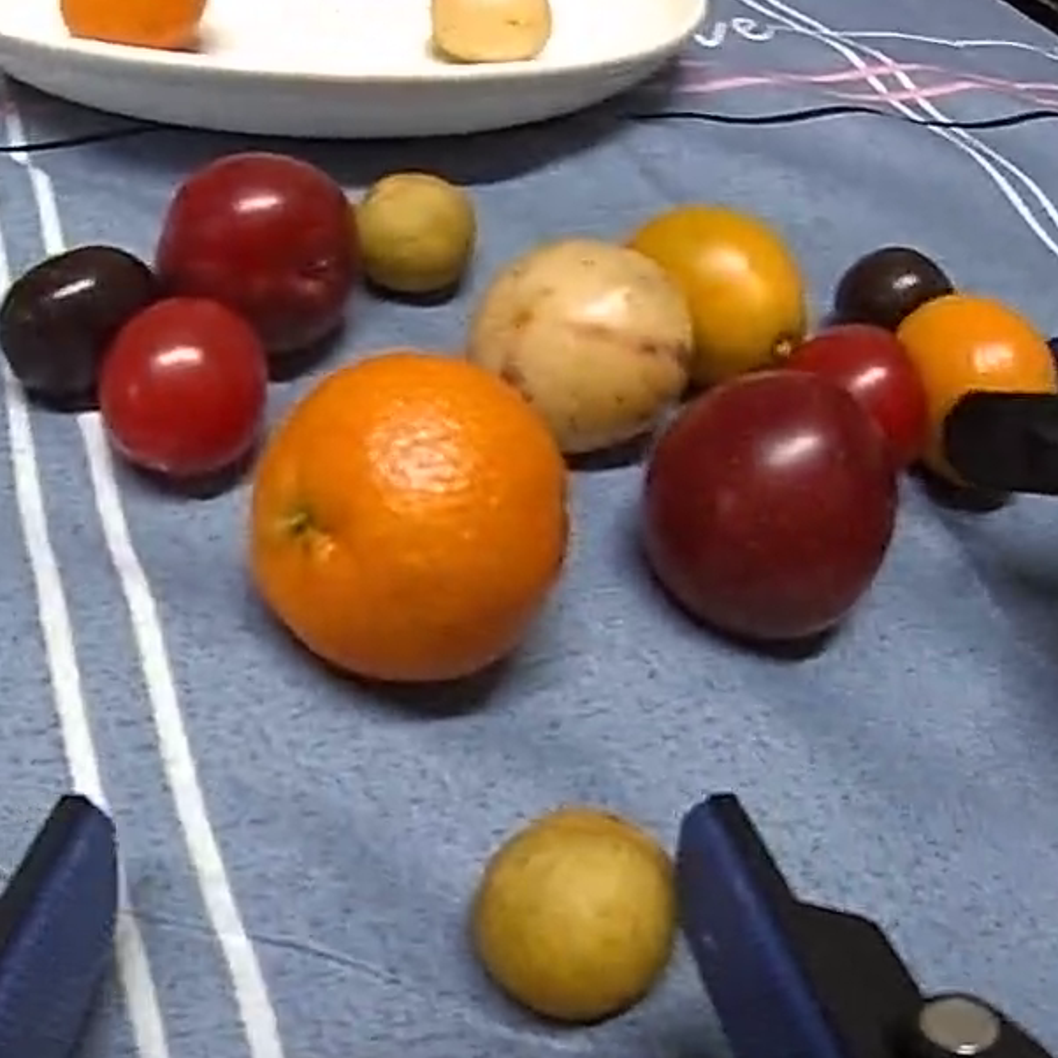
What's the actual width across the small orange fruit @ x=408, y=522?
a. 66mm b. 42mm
b
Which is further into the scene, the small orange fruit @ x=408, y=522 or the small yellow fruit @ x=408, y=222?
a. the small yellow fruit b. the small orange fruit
a
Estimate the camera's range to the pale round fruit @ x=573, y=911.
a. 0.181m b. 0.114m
b
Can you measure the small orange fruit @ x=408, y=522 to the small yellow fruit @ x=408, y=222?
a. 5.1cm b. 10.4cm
b
